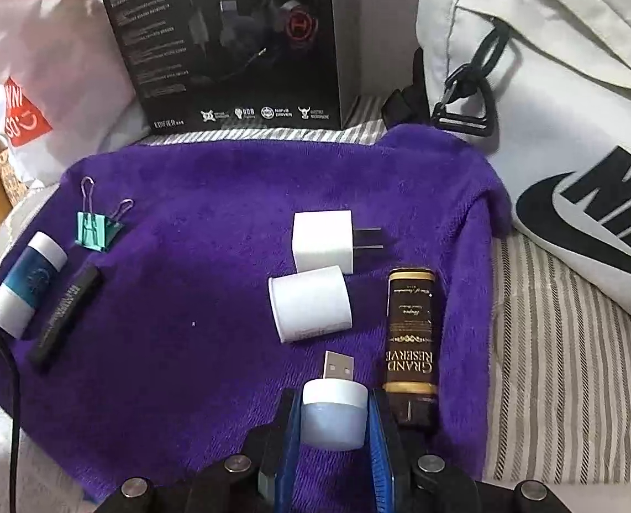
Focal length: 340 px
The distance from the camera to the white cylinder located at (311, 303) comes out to 13.6 centimetres.
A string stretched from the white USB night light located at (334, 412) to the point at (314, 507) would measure 4.6 centimetres.
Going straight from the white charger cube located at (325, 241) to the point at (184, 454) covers 11.7 centimetres.
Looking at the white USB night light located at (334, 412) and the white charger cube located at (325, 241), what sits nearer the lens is the white USB night light.
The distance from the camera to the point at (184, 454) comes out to 12.3 centimetres.
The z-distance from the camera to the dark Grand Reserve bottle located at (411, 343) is 13.4 centimetres.
